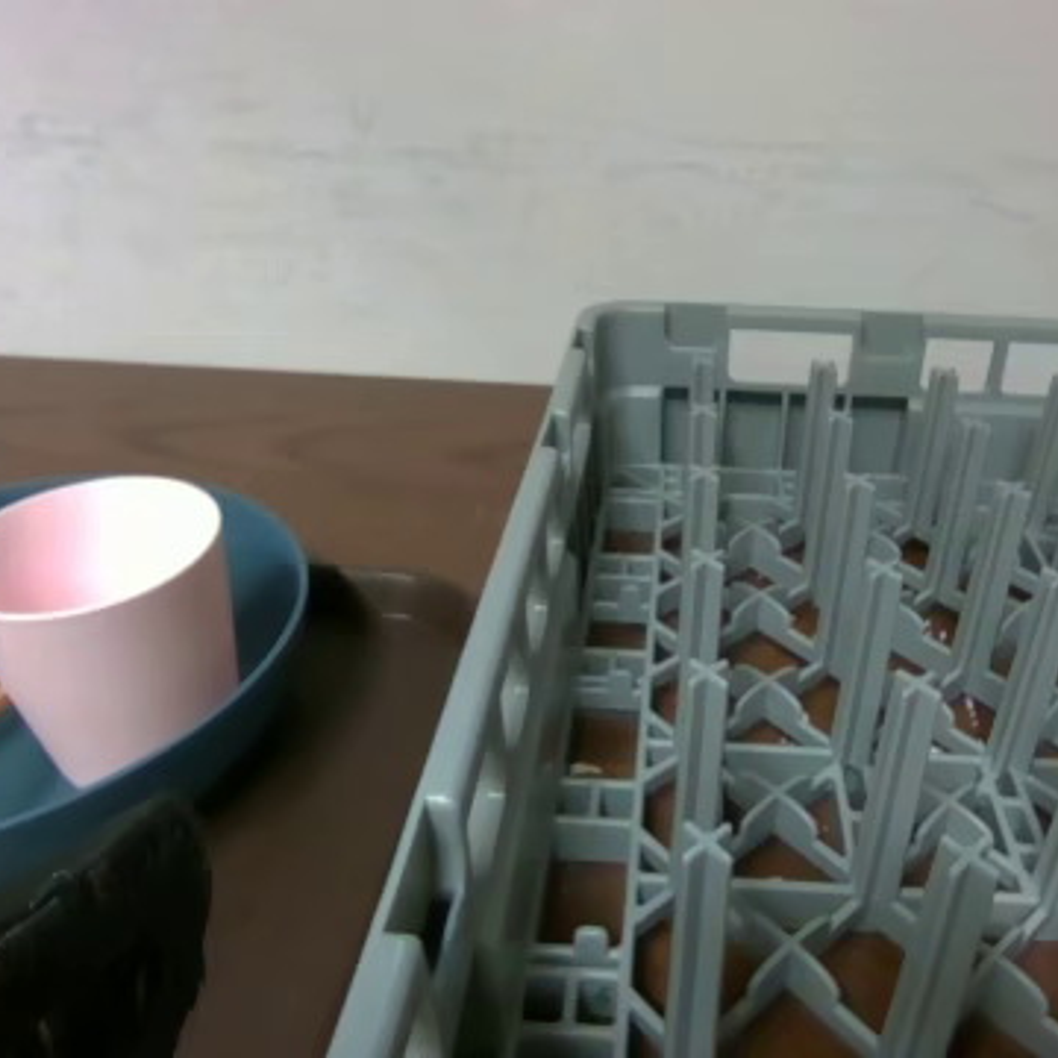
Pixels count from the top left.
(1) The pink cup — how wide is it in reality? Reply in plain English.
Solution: 72 mm
